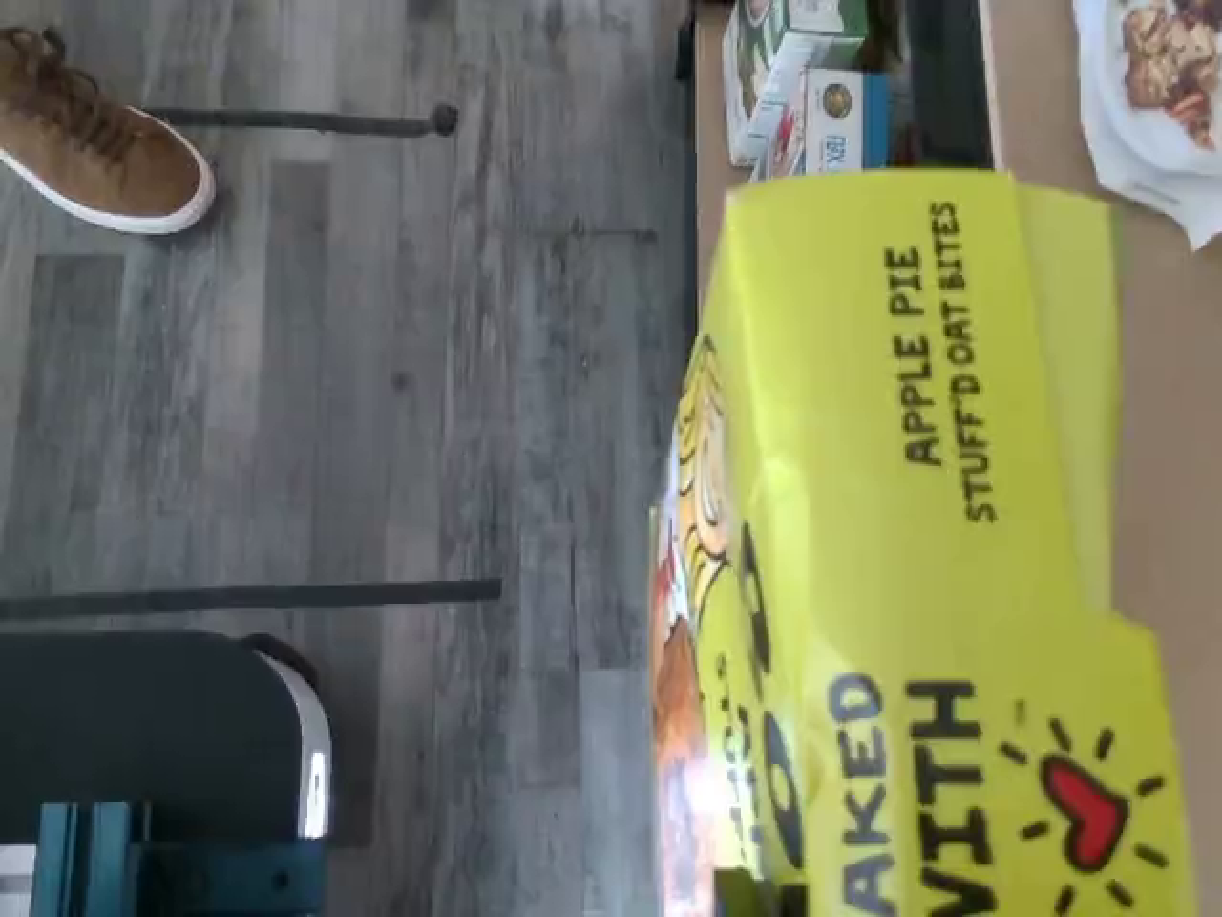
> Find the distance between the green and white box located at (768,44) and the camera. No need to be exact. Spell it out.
Ninety-one centimetres.
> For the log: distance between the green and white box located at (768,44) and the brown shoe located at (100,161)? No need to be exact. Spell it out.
Sixty centimetres.
